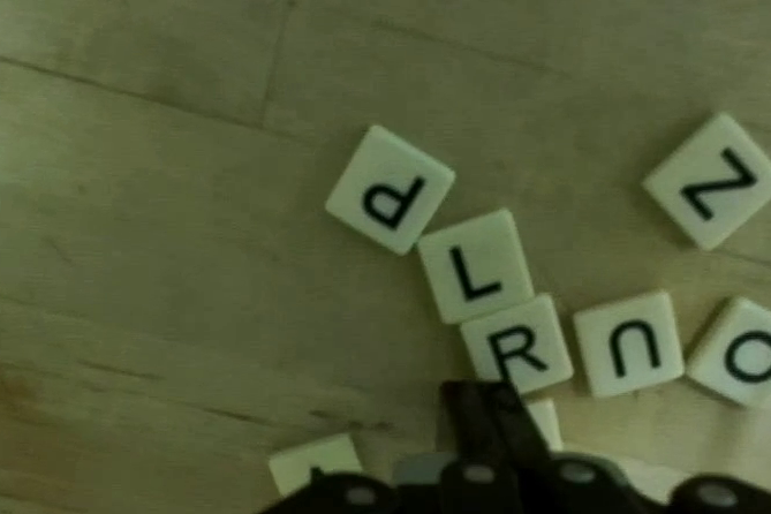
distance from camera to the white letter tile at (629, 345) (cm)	16.9
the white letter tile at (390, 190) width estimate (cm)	1.9
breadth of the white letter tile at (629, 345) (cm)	1.9
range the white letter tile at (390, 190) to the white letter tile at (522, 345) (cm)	4.1
